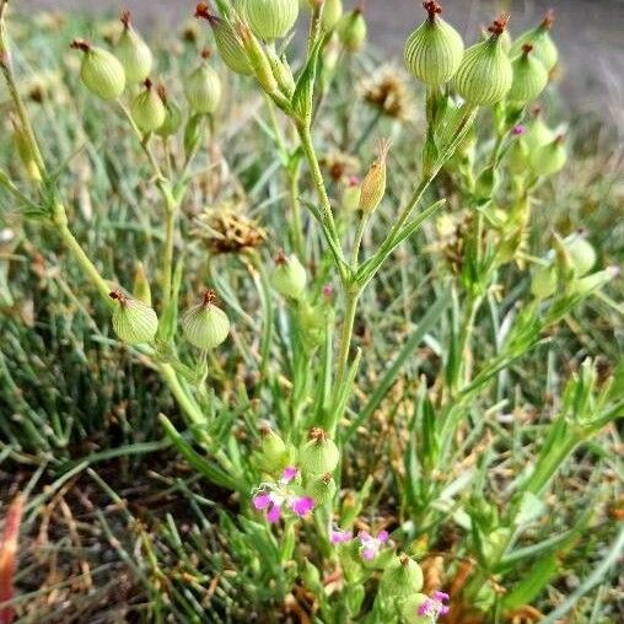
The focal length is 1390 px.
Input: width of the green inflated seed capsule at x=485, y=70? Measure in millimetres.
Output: 8 millimeters
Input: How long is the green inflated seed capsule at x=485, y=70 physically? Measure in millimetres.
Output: 15 millimeters
